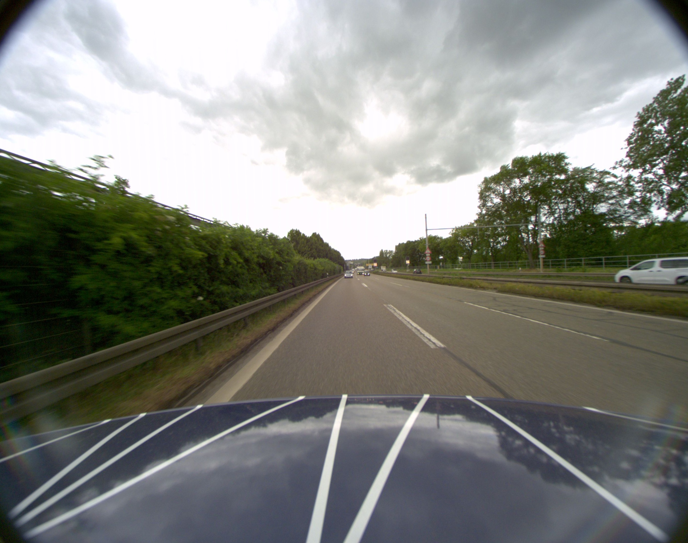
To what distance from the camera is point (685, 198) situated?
21902mm

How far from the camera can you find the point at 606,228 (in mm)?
28327

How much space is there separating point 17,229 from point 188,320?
309 centimetres

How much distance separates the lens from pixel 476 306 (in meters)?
9.55

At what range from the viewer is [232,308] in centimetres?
661

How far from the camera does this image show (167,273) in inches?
164

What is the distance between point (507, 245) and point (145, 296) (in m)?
55.5

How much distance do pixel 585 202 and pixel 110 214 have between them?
43.5 metres

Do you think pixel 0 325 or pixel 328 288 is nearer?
pixel 0 325

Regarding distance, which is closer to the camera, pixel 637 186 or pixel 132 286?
pixel 132 286

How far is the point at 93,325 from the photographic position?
320cm

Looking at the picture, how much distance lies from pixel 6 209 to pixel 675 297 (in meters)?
13.9

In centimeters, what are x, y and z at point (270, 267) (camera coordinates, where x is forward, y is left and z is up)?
(993, 308, 27)

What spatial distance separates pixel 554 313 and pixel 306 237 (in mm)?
43122

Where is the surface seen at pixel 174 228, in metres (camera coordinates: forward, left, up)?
(4.77, 3.37, 0.90)

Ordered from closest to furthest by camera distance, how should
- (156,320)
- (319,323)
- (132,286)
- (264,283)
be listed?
(132,286)
(156,320)
(319,323)
(264,283)

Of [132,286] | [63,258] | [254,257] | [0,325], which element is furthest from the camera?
[254,257]

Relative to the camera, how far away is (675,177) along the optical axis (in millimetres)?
19908

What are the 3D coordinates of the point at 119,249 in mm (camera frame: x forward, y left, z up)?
(3454, 3231, 346)

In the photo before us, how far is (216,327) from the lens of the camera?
4814 millimetres

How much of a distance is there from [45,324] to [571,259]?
150ft

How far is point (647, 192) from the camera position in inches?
860

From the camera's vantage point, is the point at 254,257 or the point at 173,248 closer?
the point at 173,248
